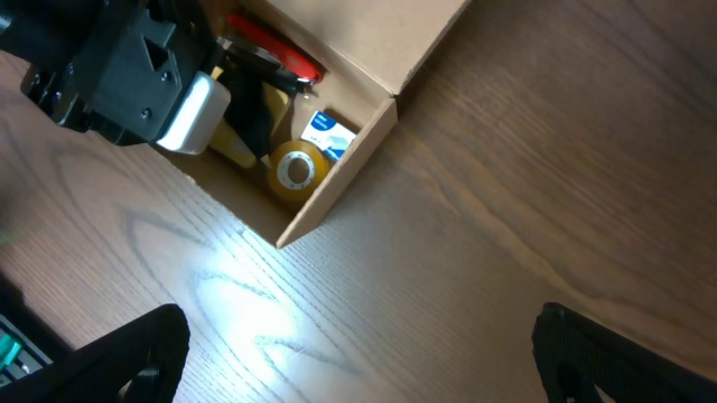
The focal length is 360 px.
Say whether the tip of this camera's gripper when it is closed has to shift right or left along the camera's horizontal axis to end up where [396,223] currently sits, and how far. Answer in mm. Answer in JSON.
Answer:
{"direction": "right", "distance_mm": 39}

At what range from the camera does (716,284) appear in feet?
1.012

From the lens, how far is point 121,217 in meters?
0.386

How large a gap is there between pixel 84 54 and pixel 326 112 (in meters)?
0.196

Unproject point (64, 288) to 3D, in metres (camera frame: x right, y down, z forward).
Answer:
(-0.325, 0.099, 0.402)

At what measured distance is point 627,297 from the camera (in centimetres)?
31.9

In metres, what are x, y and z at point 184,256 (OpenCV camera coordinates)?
(-0.178, 0.060, 0.378)

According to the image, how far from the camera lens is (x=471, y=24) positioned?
32.4cm

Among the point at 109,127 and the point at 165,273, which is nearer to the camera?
the point at 109,127

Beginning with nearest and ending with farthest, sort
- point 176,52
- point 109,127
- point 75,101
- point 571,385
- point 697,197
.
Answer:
1. point 571,385
2. point 176,52
3. point 75,101
4. point 109,127
5. point 697,197

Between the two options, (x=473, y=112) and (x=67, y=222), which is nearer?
(x=473, y=112)

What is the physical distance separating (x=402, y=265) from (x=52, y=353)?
39.4 cm

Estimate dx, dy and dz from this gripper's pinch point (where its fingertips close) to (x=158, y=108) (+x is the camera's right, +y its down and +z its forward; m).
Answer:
(-0.095, -0.079, 0.080)

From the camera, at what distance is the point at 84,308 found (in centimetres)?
39.9

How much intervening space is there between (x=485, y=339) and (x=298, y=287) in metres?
0.186

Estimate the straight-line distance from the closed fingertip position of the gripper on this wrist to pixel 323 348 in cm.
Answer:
29.2

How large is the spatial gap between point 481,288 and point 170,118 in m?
0.289

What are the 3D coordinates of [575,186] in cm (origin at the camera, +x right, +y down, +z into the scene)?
(19.5, -1.2, 32.0)

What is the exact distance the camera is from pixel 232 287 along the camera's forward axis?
0.372 m

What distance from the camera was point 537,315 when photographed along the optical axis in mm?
331

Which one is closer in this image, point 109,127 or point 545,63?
point 109,127

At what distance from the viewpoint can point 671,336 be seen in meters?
0.316

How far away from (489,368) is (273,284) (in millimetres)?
222

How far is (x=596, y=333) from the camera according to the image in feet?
0.245

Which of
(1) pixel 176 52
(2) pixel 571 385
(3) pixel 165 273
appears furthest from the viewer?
(3) pixel 165 273

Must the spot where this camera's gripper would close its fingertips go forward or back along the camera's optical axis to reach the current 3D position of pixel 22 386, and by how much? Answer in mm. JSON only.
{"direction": "back", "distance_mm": 37}

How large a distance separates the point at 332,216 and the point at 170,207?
17.1 centimetres
